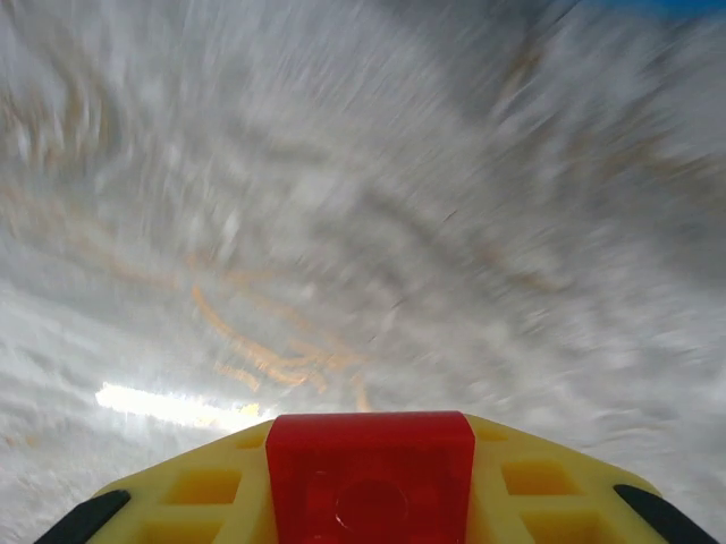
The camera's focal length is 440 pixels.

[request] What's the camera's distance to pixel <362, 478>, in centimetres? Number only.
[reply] 6.5
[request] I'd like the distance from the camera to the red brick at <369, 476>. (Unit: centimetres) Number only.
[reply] 6.4
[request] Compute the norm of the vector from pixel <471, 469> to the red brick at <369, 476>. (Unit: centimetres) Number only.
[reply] 1.6
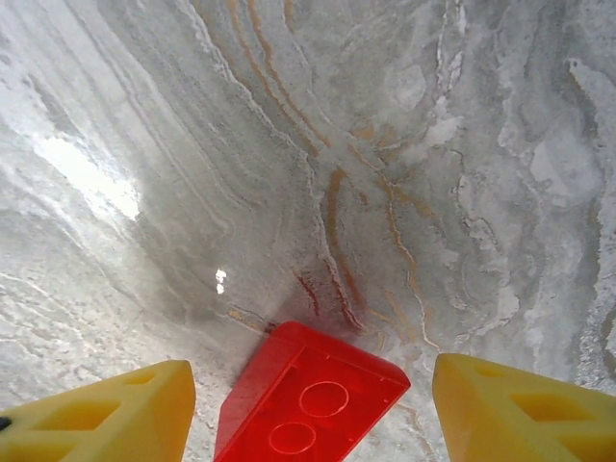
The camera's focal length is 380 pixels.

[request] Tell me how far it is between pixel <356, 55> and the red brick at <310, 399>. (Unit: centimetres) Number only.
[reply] 8.2
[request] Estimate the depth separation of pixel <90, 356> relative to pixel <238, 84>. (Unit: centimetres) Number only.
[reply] 2.6
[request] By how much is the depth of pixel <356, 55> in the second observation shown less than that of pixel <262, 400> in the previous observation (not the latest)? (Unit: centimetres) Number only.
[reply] 8.4
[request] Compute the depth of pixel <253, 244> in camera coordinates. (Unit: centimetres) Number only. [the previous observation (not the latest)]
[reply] 16.0
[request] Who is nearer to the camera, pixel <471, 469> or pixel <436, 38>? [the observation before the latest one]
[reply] pixel <471, 469>
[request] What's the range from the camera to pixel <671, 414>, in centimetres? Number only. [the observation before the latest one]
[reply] 17.1
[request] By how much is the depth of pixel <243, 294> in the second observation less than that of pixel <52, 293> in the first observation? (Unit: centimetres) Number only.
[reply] 5.5
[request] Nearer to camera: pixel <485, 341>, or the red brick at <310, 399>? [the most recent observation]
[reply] red brick at <310, 399>
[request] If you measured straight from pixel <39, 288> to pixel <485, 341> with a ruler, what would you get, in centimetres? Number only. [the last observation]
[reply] 13.3
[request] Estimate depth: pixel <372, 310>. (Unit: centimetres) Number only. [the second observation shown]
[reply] 11.2
